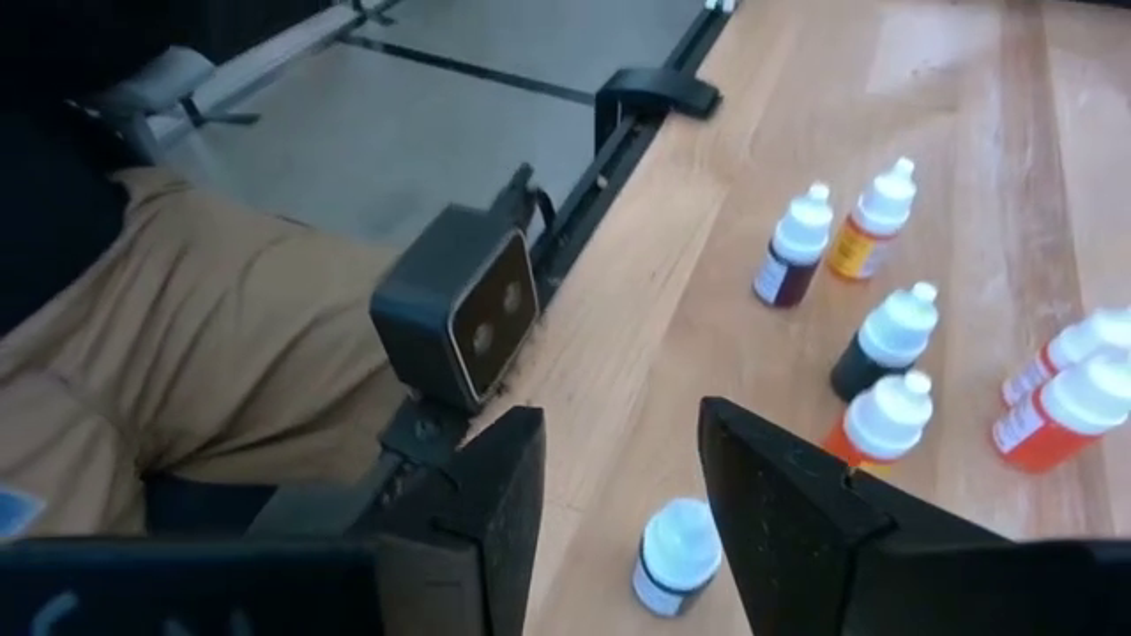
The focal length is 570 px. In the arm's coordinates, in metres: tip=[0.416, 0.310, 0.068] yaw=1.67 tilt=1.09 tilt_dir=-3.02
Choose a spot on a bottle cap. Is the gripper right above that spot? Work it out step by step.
Bottle cap: pixel (681, 536)
Spot straight below the gripper: (615, 546)
Offset right in the image ≈ 0.013 m
Offset up in the image ≈ -0.009 m
Image right, in the arm's axes = (cos(yaw), sin(yaw)) = (cos(1.67), sin(1.67)) = (-0.099, 0.995)
Image up, in the arm's axes = (-sin(yaw), cos(yaw)) = (-0.995, -0.099)
Move = offset right * image right + offset up * image up = 0.013 * (-0.099, 0.995) + (-0.009) * (-0.995, -0.099) = (0.008, 0.014) m
New position = tip + move = (0.416, 0.310) + (0.008, 0.014) = (0.424, 0.324) m
Distance to move = sqrt(0.008^2 + 0.014^2) = 0.016 m
Lined up (within 0.02 m)? 0.016 < 0.02, so yes
